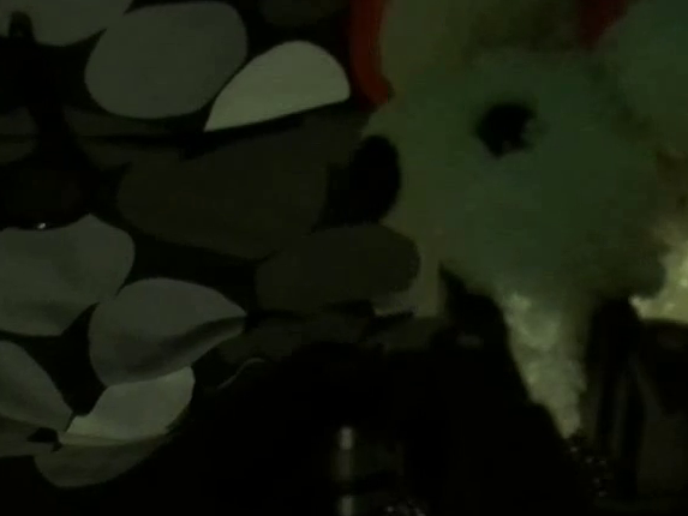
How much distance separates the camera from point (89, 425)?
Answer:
Maybe 0.462 metres.
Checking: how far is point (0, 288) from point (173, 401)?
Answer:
Close to 0.137 metres.
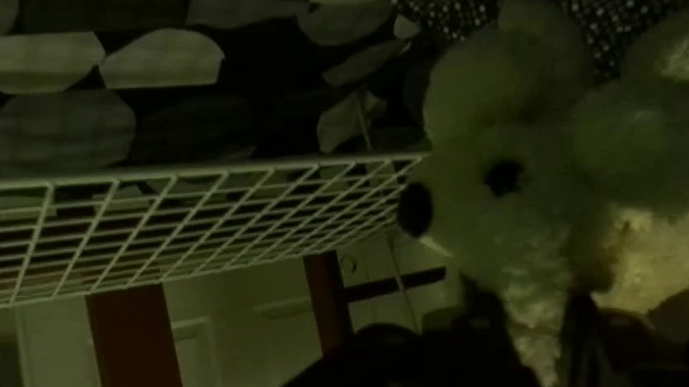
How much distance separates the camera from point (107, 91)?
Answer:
Maybe 0.518 metres.
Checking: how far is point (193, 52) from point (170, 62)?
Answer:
Close to 0.021 metres.
